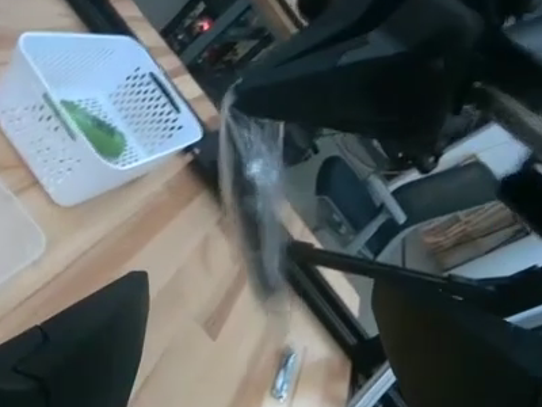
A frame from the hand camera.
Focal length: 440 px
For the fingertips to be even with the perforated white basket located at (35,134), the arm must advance 29.8 cm.
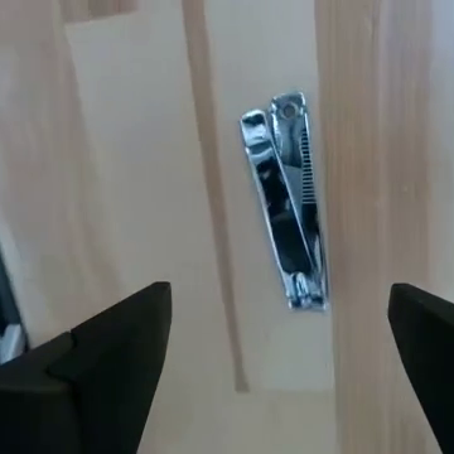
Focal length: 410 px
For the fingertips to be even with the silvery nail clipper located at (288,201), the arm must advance 5.0 cm.
